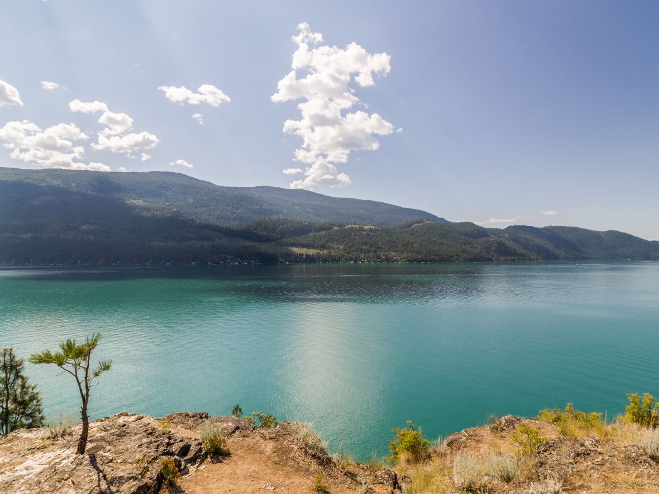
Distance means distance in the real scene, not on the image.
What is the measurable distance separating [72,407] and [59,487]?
73.3 ft

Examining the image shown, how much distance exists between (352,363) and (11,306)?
7408 centimetres

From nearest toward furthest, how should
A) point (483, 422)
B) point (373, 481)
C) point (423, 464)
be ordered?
point (373, 481) < point (423, 464) < point (483, 422)

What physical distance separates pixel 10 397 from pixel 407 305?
6419cm

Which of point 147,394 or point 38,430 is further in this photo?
point 147,394

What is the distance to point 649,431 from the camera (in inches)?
446

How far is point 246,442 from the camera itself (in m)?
12.6

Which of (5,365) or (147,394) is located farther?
(147,394)

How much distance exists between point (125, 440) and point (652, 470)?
17184mm

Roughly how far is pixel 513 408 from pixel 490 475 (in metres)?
16.6

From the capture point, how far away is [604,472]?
32.3ft

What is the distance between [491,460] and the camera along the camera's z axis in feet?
37.9

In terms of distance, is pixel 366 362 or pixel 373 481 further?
pixel 366 362

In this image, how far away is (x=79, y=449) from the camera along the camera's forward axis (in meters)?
9.94

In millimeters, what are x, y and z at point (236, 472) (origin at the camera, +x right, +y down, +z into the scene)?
(-3118, 7545, 10408)

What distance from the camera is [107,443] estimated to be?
10.9 metres

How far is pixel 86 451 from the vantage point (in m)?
10.2

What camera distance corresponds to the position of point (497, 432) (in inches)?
668

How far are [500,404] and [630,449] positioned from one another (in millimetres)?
15984

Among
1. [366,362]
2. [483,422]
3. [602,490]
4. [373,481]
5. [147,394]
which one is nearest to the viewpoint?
[602,490]

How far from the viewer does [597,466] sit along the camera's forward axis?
10251mm

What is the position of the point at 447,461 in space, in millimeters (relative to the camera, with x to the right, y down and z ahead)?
(5172, 9467, 13866)

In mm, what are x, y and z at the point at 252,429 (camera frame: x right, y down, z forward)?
(-3394, 8074, 13793)
